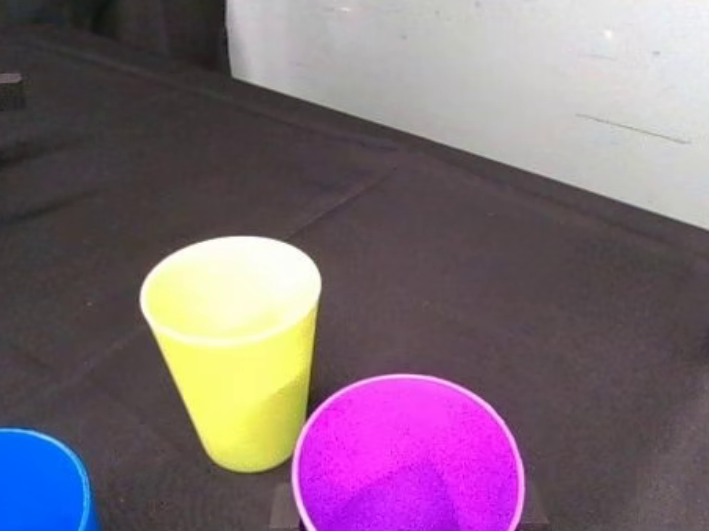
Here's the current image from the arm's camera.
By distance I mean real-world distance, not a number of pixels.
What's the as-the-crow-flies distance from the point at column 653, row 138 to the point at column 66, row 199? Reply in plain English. Close to 0.572 m.
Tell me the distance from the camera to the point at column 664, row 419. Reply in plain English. Depth: 0.278 m.
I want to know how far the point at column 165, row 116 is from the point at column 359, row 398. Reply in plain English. Just about 0.453 m.
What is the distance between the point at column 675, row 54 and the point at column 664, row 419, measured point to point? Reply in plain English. Close to 0.467 m.
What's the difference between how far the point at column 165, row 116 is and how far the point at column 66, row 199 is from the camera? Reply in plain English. That's about 0.121 m.
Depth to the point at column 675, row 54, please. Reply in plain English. About 0.612 m from the camera.
